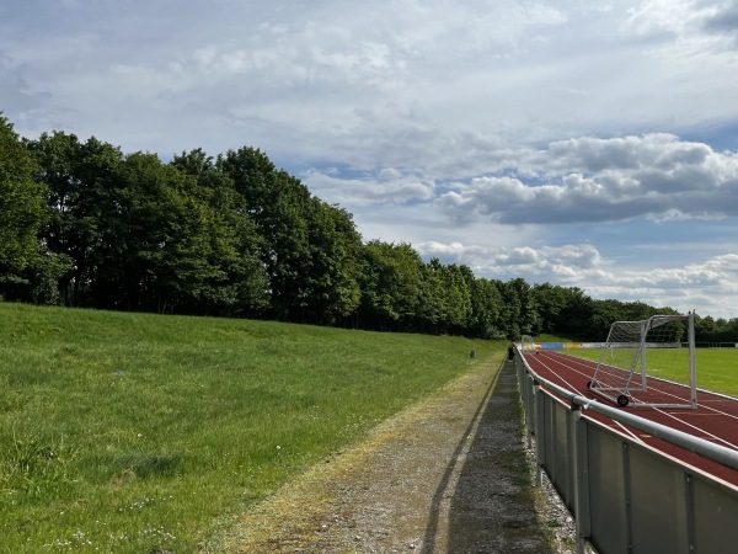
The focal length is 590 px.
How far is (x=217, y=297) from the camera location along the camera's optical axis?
52.2m

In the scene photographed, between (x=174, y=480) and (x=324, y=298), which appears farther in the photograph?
(x=324, y=298)

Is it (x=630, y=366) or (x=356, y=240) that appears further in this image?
(x=356, y=240)

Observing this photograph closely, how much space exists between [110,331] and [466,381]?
17004mm

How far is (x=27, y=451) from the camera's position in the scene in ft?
29.1

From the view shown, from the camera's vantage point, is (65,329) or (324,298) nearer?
(65,329)

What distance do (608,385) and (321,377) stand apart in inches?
453

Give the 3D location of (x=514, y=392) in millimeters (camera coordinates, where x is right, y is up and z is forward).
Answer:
(5506, -4345, 22453)

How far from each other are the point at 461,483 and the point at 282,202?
59.8 metres

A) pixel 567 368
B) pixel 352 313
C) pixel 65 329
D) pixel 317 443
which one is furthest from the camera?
pixel 352 313

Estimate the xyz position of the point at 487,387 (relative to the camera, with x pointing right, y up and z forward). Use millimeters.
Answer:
(4893, -4538, 24500)

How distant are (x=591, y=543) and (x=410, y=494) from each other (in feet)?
11.3

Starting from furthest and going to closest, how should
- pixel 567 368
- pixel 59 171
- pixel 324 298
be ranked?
pixel 324 298 > pixel 59 171 > pixel 567 368

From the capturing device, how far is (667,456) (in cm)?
311

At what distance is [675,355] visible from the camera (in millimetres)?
61500

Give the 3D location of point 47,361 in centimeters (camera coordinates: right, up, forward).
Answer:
(-957, -251, 1769)

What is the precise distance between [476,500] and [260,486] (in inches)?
113

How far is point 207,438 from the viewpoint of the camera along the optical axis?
10.9m

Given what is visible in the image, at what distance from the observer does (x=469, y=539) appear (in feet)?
19.4

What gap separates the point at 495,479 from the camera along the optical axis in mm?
8508

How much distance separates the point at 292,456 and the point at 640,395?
698 inches

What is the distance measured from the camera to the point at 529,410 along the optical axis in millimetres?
10859

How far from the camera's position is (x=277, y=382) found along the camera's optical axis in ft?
64.8
